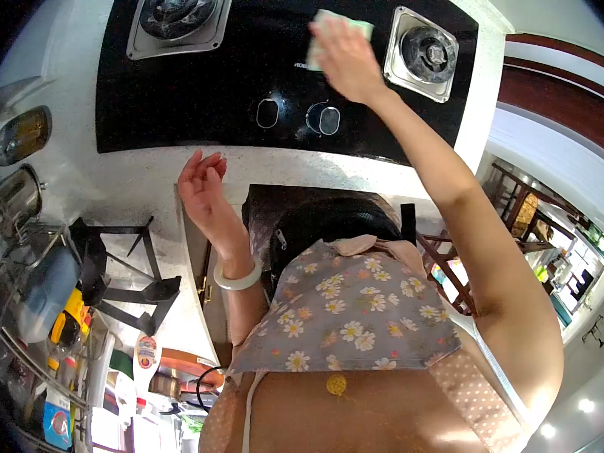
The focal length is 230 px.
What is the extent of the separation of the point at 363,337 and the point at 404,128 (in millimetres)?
278

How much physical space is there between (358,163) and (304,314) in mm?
336

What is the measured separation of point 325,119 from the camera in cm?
35.2

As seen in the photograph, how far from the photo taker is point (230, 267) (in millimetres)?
301

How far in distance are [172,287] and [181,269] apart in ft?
0.18

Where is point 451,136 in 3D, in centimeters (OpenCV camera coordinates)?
(35.2, -21.8, 43.8)

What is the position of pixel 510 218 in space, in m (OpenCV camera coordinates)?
(1.794, -0.083, 1.401)

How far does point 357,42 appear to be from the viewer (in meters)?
0.29

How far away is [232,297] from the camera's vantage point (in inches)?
12.88

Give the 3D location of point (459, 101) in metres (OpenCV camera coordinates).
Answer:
(0.357, -0.295, 0.384)

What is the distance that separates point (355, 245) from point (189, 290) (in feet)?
1.45

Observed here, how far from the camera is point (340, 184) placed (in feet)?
1.53

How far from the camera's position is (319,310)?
0.21 meters

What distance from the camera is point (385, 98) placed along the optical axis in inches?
11.37

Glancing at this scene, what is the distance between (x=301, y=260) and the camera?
0.34 metres

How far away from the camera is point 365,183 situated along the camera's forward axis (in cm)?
47.4
